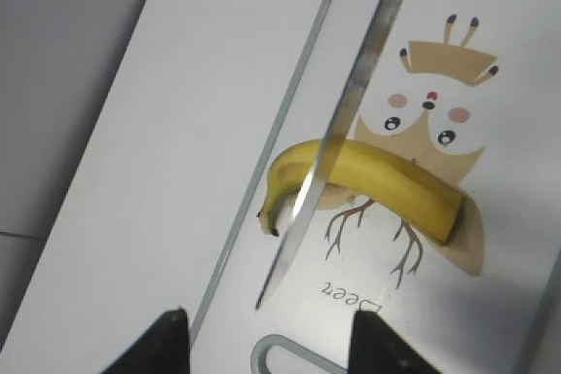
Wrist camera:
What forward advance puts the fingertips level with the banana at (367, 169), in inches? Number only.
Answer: 8.2
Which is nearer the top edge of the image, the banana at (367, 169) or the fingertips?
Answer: the banana at (367, 169)
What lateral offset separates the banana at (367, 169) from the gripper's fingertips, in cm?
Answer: right: 6.9
